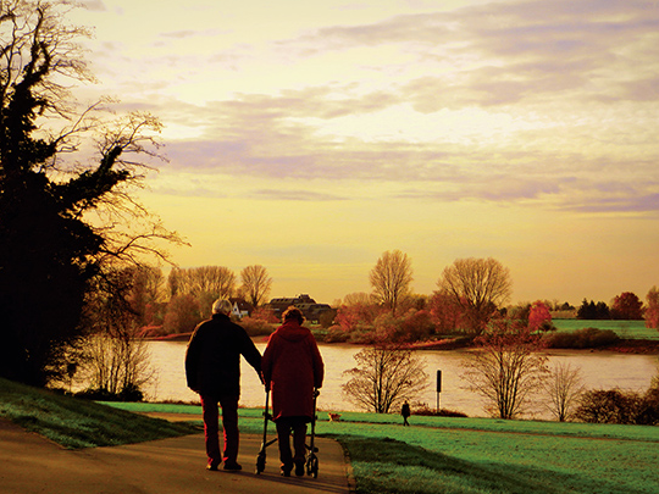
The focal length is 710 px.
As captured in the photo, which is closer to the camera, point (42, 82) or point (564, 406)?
point (42, 82)

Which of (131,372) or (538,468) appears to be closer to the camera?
(538,468)

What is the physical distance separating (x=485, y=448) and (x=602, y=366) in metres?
46.1

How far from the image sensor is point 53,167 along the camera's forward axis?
29.6 meters

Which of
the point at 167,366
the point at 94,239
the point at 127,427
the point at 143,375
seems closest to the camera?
the point at 127,427

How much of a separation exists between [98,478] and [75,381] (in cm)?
3613

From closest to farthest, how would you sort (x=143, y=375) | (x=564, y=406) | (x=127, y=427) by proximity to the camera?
(x=127, y=427), (x=564, y=406), (x=143, y=375)

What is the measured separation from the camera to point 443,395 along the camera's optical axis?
4900cm

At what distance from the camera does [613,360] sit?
6784 centimetres

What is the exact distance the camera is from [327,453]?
12151mm

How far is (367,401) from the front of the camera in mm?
46742

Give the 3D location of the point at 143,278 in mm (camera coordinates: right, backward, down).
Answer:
(-8342, -31771, 1426)

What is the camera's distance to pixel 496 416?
40.6m

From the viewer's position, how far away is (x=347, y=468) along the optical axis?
34.3ft

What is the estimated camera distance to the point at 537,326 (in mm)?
70007

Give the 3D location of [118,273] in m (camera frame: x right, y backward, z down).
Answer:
(-8.87, -29.87, 1.13)

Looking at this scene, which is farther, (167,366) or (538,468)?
(167,366)

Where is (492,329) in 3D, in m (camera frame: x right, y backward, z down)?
(12.02, -52.17, 6.13)

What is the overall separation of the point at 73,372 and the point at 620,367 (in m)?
47.9

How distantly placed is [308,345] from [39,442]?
452 cm

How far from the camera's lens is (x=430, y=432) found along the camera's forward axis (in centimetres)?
2484

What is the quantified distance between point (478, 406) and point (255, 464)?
122 ft

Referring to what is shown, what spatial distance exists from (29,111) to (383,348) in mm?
28158
